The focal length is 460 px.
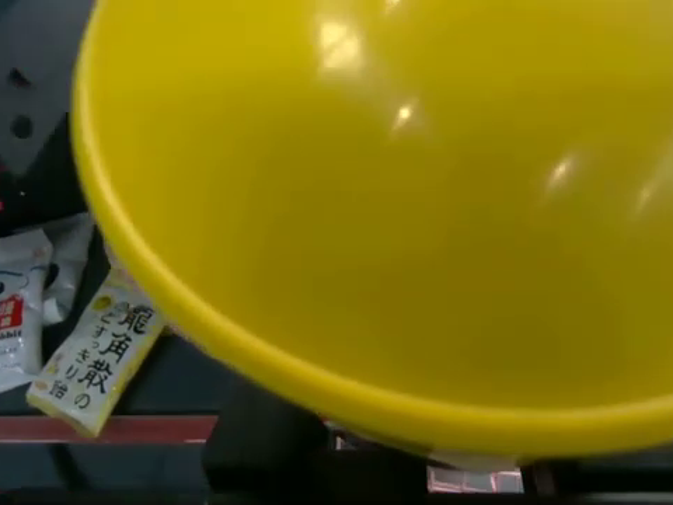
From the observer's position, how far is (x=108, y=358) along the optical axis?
0.567 metres

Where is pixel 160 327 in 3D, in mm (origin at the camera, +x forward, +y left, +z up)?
(573, 210, -90)

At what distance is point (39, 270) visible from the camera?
2.130ft

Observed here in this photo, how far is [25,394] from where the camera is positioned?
0.594 metres

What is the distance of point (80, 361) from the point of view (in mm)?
576

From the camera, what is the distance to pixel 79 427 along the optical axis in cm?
53.4

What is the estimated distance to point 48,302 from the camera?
0.635 metres

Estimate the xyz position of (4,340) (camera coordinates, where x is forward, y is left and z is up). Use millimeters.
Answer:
(616, 415, -110)

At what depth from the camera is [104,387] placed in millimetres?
546

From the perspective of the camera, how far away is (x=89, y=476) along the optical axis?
3.137 feet

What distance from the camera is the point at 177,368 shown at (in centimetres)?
56.5

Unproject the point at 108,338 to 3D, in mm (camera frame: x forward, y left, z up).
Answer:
(583, 275, -105)
